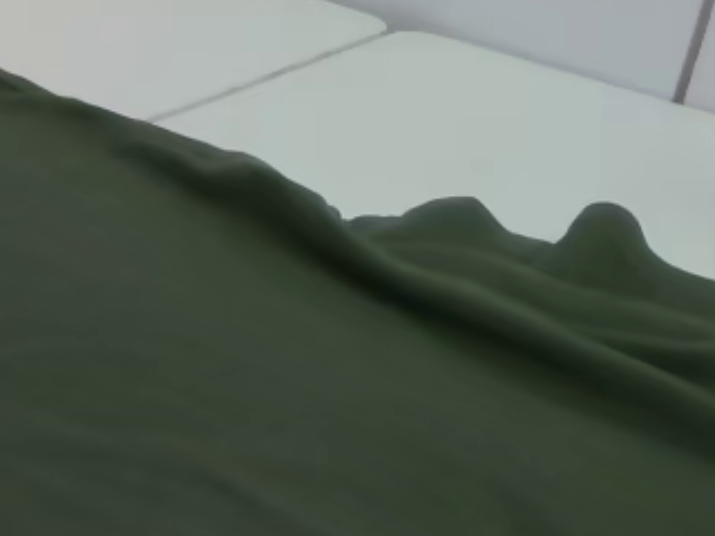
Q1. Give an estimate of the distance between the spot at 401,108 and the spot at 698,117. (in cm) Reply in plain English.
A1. It's about 20.2 centimeters.

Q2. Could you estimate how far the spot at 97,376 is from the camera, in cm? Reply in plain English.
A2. That's 41.9 centimeters.

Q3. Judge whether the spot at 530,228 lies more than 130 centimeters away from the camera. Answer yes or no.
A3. no

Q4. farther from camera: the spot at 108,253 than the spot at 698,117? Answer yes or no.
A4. no

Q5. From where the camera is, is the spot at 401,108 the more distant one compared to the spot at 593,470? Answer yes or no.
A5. yes

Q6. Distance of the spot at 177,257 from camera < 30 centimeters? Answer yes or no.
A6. no

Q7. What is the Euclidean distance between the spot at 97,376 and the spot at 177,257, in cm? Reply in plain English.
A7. 9.6 centimeters or so.

